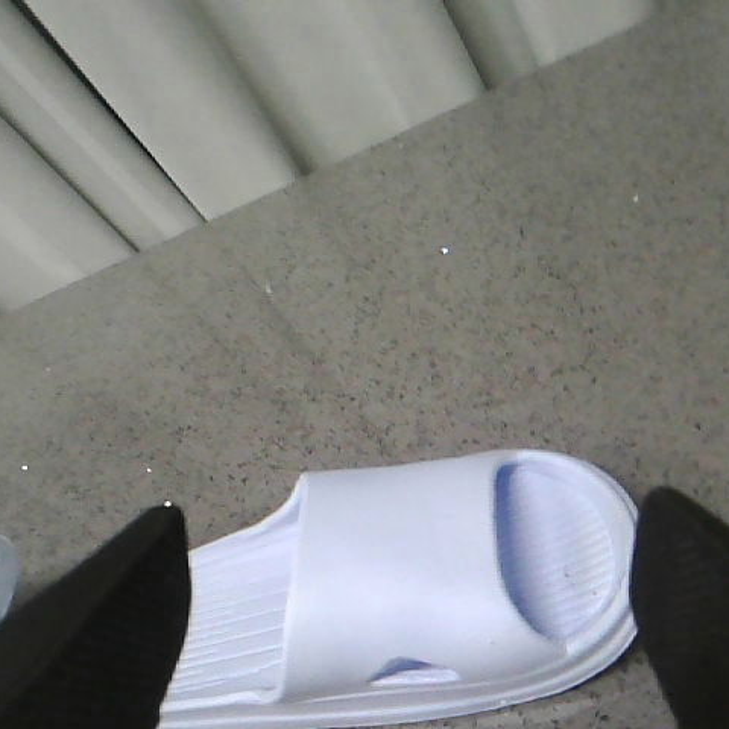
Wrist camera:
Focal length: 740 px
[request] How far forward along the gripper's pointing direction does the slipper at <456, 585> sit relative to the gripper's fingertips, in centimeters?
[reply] It's 11.5 cm.
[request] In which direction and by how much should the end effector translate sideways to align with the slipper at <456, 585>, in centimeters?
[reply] 1.6 cm right or so.
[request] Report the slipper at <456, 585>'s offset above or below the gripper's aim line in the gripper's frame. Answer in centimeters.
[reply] Shift 9.7 cm down.
